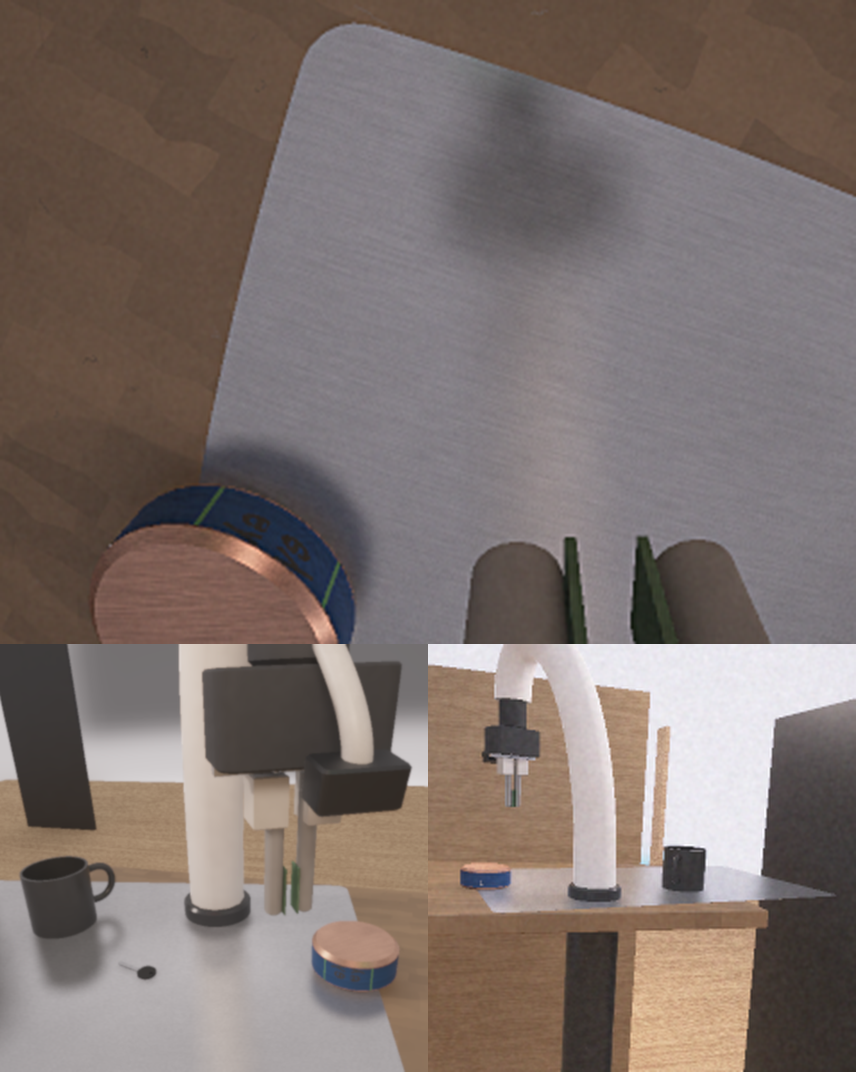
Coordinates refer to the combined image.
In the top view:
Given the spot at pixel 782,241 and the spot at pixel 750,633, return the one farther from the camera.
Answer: the spot at pixel 782,241
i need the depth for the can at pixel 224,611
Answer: ~0.227 metres
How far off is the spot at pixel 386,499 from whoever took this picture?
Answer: ~0.249 metres
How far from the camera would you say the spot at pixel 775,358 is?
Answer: ~0.224 metres
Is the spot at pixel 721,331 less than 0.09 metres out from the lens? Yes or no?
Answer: no
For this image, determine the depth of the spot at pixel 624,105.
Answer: ~0.210 metres
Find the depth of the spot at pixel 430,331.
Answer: ~0.233 metres
